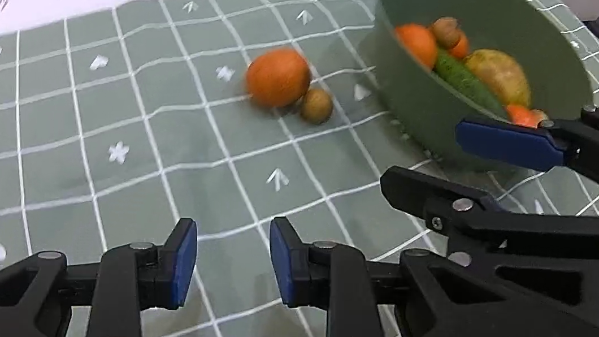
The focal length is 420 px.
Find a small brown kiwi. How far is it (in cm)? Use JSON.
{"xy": [317, 104], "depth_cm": 28.8}
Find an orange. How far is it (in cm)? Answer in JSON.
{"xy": [278, 78], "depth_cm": 28.1}
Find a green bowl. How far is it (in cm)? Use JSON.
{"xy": [512, 4], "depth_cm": 31.6}
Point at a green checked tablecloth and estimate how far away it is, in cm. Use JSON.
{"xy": [66, 146], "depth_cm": 27.2}
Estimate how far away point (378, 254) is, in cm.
23.7
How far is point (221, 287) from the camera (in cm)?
22.1
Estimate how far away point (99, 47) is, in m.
0.34
